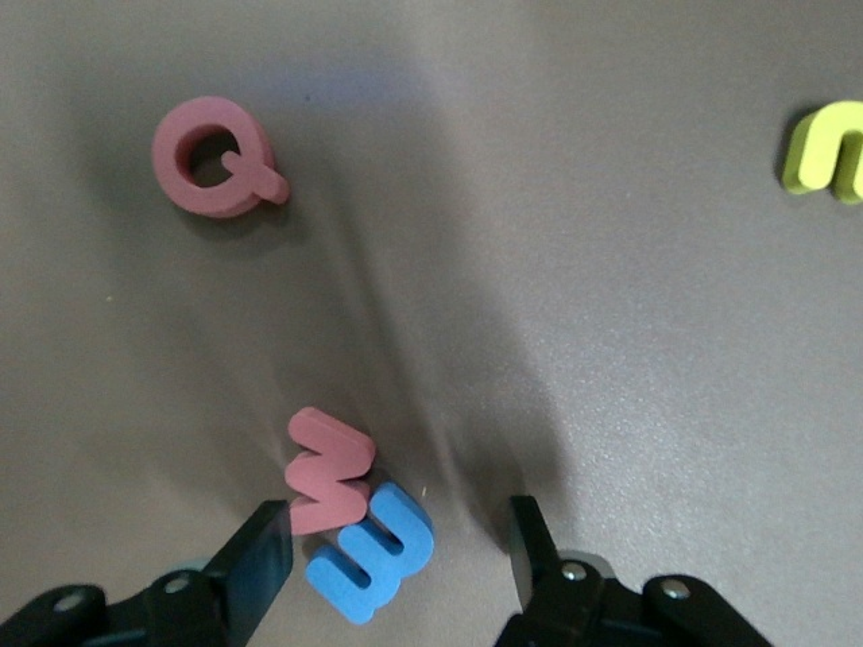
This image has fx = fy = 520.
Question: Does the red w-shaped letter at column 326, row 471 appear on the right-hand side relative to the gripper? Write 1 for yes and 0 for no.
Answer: 0

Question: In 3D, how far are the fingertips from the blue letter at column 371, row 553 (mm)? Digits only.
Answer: 18

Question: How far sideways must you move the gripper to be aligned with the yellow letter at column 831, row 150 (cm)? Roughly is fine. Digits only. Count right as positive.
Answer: 12

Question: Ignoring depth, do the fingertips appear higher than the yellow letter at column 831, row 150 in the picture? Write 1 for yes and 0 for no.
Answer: 0

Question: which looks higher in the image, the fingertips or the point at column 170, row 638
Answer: the fingertips

